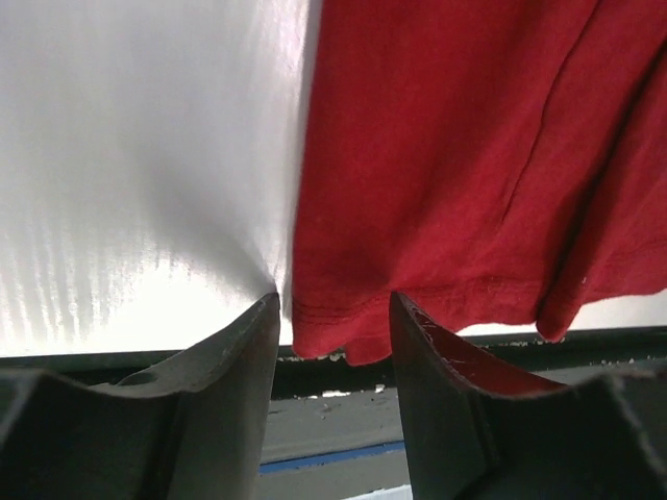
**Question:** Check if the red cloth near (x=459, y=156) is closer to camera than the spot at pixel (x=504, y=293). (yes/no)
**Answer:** Yes

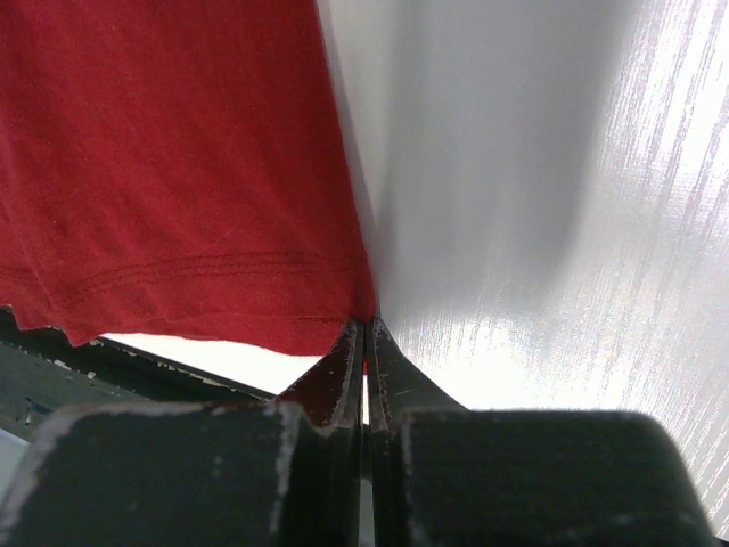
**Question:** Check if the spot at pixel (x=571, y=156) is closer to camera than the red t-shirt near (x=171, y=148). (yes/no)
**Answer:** Yes

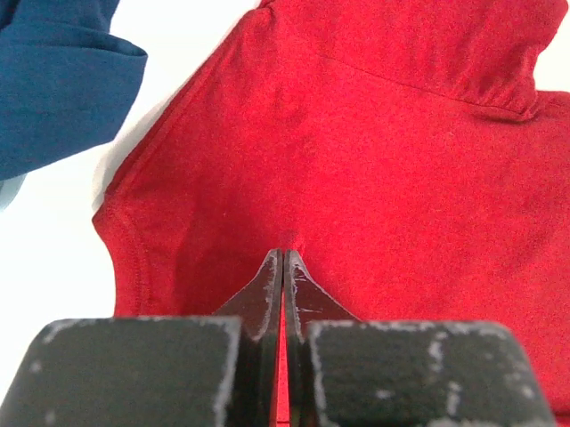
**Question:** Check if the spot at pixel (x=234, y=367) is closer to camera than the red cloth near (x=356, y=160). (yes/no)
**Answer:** Yes

